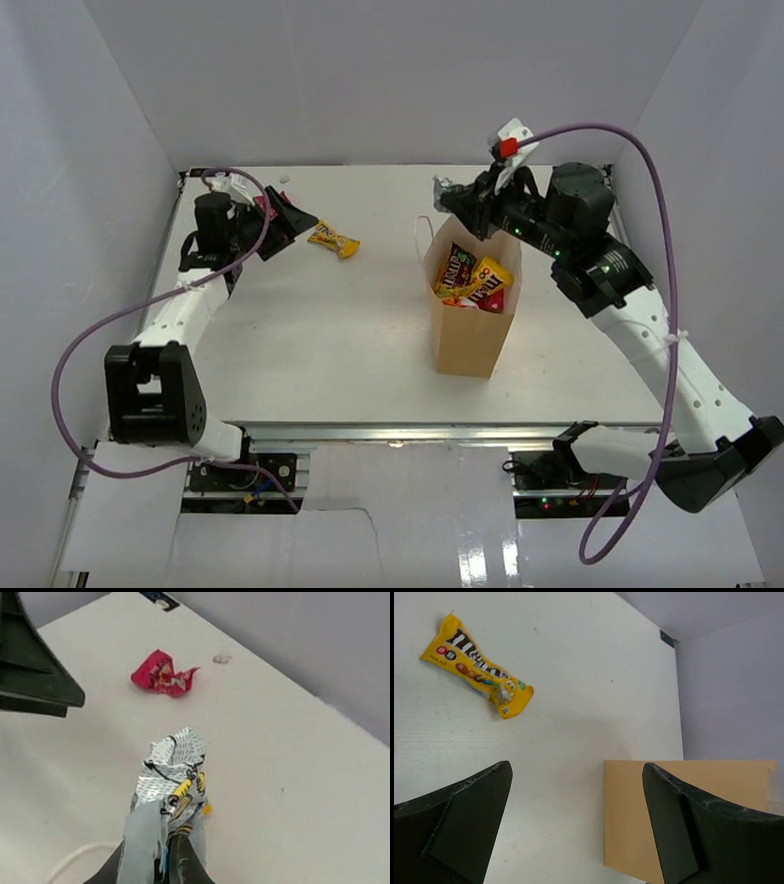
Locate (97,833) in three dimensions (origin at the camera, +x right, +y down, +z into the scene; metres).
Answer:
(-0.123, 0.120, 0.592)

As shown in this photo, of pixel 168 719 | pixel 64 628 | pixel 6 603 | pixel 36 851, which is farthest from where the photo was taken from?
pixel 64 628

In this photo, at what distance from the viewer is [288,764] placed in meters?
0.67

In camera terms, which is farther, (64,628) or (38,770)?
(64,628)

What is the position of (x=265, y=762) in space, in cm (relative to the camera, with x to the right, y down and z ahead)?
(9.7, 3.6, 67.2)

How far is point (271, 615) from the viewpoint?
0.77 m

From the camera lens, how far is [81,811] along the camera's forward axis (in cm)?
61.3

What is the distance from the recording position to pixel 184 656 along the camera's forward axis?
814mm

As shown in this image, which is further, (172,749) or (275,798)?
(275,798)

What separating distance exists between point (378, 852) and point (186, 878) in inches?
21.50

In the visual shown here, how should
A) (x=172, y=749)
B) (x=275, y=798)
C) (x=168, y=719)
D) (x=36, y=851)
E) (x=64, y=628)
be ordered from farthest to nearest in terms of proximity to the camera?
1. (x=64, y=628)
2. (x=168, y=719)
3. (x=275, y=798)
4. (x=36, y=851)
5. (x=172, y=749)

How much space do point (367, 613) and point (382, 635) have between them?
34 millimetres

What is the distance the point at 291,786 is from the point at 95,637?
428 millimetres

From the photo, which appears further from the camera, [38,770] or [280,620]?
[280,620]

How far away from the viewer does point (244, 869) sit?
22.25 inches

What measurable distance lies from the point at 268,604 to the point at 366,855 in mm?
398

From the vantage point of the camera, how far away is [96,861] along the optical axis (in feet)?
1.86

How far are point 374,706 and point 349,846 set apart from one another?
0.22m

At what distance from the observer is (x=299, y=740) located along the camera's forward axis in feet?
2.30

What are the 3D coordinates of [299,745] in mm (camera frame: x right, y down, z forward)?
(149, 13, 695)

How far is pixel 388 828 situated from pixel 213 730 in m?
0.27

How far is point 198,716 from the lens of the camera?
0.73m

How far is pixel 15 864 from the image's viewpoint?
1.839 ft
